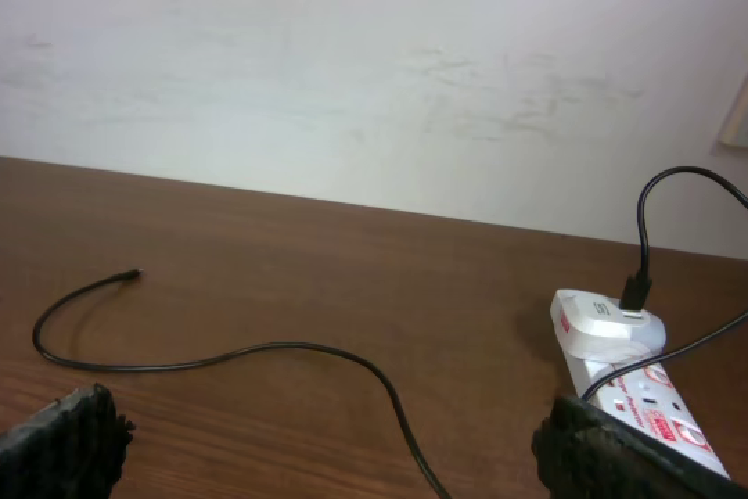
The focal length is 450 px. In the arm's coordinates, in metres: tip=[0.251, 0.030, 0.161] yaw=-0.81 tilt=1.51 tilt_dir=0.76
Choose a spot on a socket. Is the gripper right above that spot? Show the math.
Socket: pixel (629, 380)
Going straight down, the gripper lands: below the picture
Gap right in the picture ≈ 0.220 m
Gap up in the picture ≈ 0.173 m
Picture right, in the arm's axes = (cos(yaw), sin(yaw)) = (cos(-0.81), sin(-0.81)) = (0.689, -0.724)
Picture up, in the arm's axes = (-sin(yaw), cos(yaw)) = (0.724, 0.689)
Move = gap right · picture right + gap up · picture up = 0.220 · (0.689, -0.724) + 0.173 · (0.724, 0.689) = (0.277, -0.040) m
New position = tip + move = (0.251, 0.030) + (0.277, -0.040) = (0.528, -0.010) m
Distance to move = √(0.277² + (-0.040)²) = 0.280 m
Lined up (within 0.02 m)? 0.280 ≥ 0.02, so no
